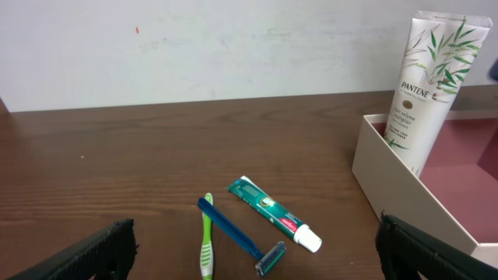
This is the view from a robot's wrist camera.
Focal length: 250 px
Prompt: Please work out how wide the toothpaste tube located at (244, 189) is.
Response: Around 2.1 centimeters.

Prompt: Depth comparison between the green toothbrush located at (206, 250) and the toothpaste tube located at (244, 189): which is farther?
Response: The toothpaste tube.

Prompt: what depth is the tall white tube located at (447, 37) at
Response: Around 21.8 centimeters.

